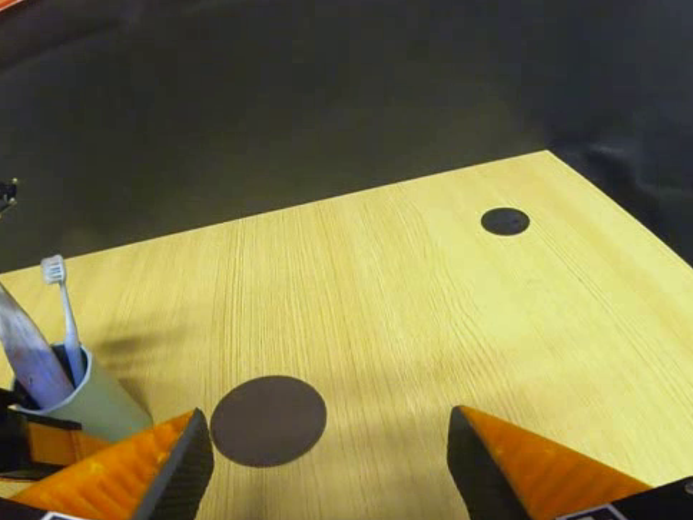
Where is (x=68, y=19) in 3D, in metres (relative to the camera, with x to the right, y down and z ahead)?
(-0.279, -0.271, 0.340)

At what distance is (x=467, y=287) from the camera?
0.392 metres

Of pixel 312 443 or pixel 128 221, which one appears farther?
pixel 128 221

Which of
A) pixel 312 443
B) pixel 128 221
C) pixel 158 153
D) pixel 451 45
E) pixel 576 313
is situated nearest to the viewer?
pixel 312 443

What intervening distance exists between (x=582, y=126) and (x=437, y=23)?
0.252m

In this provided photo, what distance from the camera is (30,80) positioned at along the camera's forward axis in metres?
0.380

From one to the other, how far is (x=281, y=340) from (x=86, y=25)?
40.1 cm

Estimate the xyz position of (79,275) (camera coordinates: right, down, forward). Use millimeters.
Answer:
(-355, 30, 540)

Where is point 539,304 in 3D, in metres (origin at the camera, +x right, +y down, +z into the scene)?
(0.158, 0.043, 0.353)

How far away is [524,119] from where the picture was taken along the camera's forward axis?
19.98 inches

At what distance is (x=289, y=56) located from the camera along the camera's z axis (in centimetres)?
41.9

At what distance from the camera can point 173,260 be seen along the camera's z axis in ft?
1.741

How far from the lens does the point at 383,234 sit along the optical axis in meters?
0.486

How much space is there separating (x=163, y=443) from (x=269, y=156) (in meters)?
0.435

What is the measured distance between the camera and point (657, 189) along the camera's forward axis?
49.7 centimetres

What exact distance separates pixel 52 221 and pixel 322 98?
406mm

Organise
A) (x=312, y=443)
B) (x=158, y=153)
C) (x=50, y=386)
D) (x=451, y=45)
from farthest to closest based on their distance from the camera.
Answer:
(x=158, y=153), (x=451, y=45), (x=312, y=443), (x=50, y=386)

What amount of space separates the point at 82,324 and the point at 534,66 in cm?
61.2

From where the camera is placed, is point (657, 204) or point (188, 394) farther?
point (657, 204)

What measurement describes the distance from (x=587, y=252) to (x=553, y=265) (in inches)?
1.54

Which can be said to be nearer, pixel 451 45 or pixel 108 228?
pixel 451 45

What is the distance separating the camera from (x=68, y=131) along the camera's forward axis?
0.438 m

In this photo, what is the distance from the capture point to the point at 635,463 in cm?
21.6
